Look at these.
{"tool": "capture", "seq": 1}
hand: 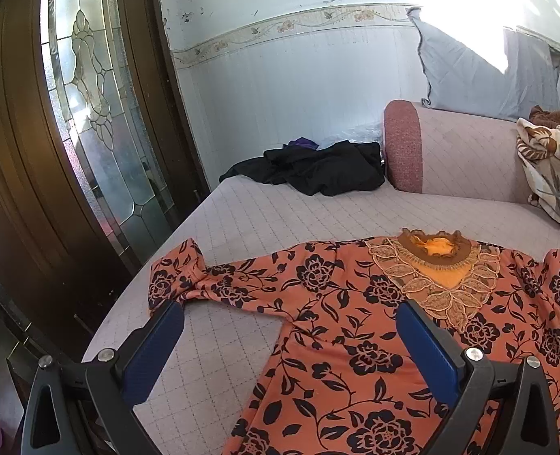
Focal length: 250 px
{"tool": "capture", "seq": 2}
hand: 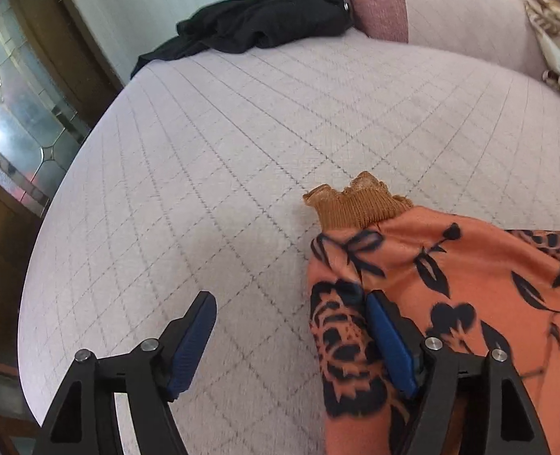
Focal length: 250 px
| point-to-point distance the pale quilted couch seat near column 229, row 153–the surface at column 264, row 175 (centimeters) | 5.5 |
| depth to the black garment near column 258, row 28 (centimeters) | 34.3 |
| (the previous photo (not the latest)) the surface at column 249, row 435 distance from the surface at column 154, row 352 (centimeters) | 22.7 |
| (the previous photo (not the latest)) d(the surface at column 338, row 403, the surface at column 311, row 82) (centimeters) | 98.5 |
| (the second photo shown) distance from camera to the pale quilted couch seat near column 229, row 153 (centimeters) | 25.2 |
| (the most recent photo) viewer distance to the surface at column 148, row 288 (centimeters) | 18.9 |
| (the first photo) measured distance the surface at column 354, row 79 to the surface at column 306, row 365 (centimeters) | 91.4 |
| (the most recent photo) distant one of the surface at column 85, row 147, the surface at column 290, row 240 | surface at column 85, row 147 |
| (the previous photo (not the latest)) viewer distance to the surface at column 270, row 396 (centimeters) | 25.0 |
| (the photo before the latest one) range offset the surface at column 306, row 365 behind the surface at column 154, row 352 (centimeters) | 20.2 |
